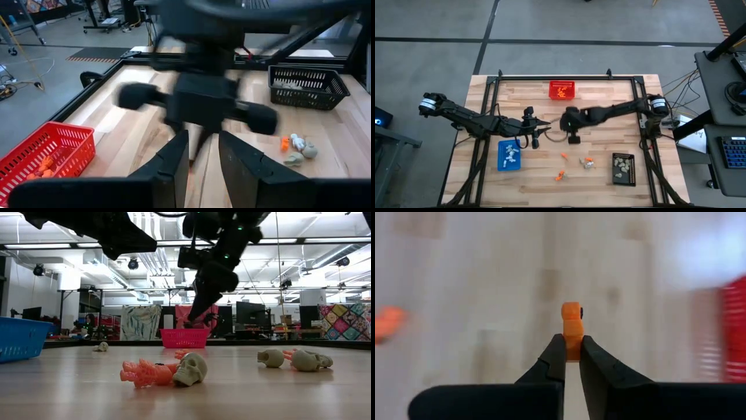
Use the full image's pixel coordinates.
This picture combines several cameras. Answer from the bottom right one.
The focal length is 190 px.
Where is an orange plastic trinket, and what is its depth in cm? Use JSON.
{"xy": [572, 324], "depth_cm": 10.5}
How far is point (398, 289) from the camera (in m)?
0.161
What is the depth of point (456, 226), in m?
0.177
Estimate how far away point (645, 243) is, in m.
0.213
